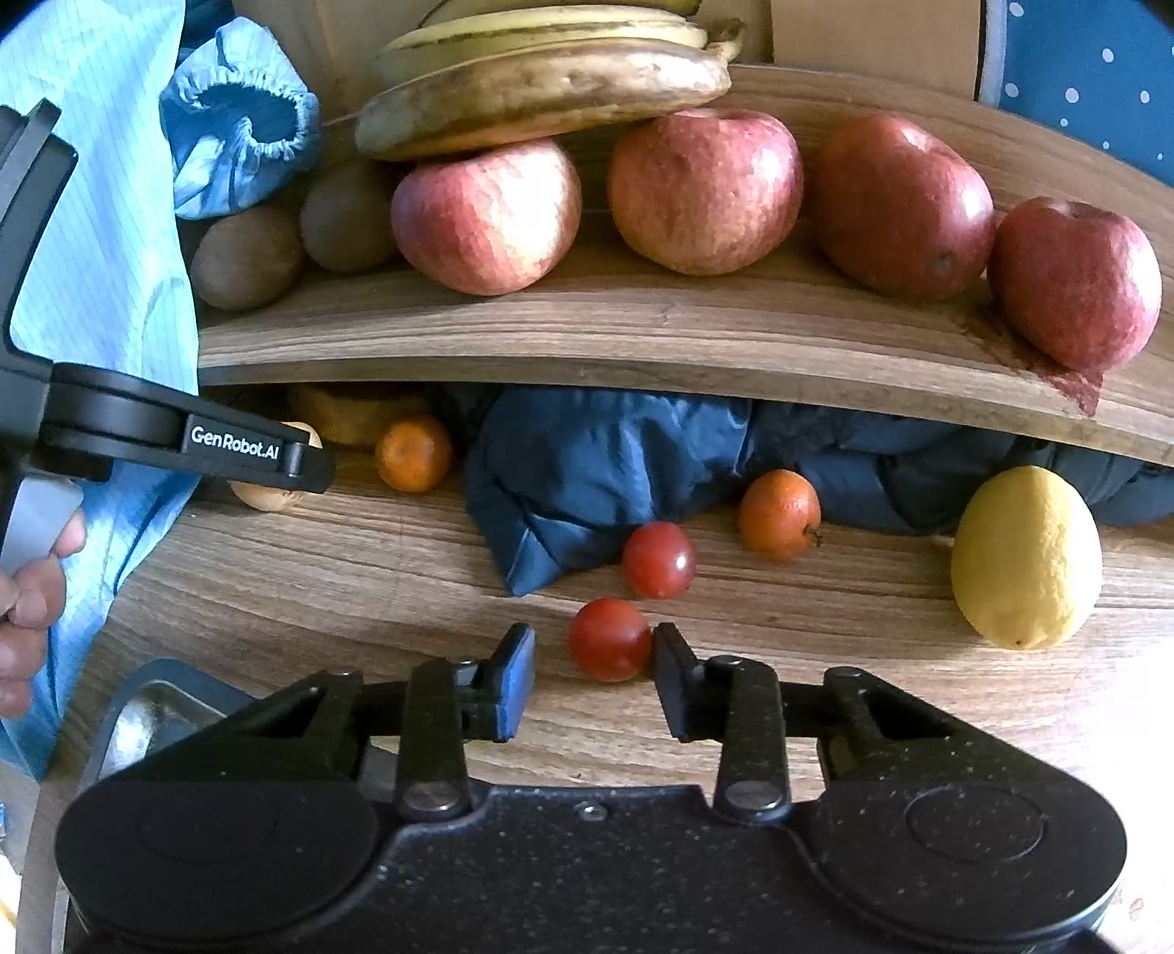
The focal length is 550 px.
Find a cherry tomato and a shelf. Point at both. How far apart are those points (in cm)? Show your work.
Cherry tomato: pixel (610, 640), depth ≈ 15.4 cm
Shelf: pixel (587, 321), depth ≈ 16.8 cm
Difference in the image plane ≈ 9.6 cm
Depth difference = 16.8 - 15.4 = 1.4 cm
Total distance = √(difference in the image plane² + depth difference²) = √(9.6² + 1.4²) = 9.7 cm
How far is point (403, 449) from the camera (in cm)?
20.4
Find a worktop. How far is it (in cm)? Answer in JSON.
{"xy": [367, 586], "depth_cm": 19.6}
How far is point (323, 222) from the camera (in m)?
0.189
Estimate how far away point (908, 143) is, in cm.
12.5
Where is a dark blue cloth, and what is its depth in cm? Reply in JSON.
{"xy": [587, 470], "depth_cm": 17.7}
